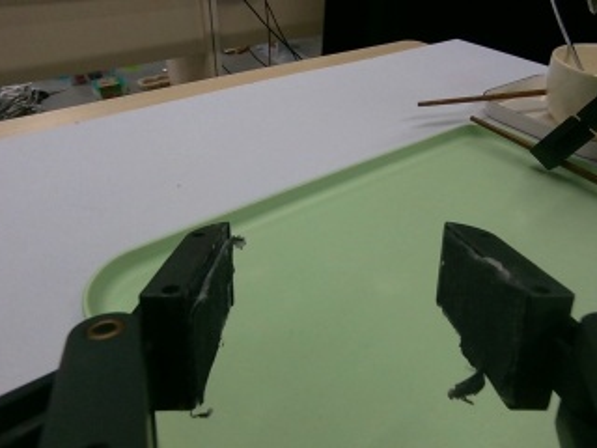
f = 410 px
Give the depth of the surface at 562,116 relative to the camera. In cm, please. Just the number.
37.4
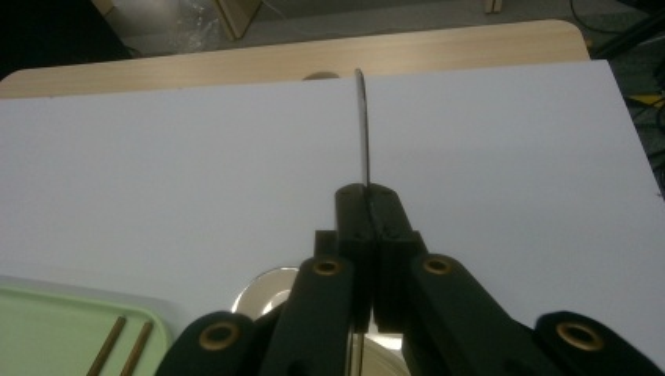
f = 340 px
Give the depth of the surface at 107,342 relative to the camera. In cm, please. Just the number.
23.1
